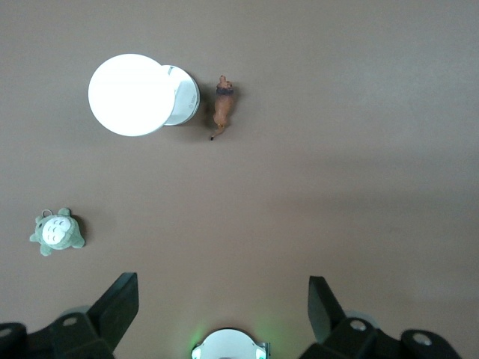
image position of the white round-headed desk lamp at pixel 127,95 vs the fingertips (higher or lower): Higher.
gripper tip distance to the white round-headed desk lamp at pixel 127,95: 0.33m.
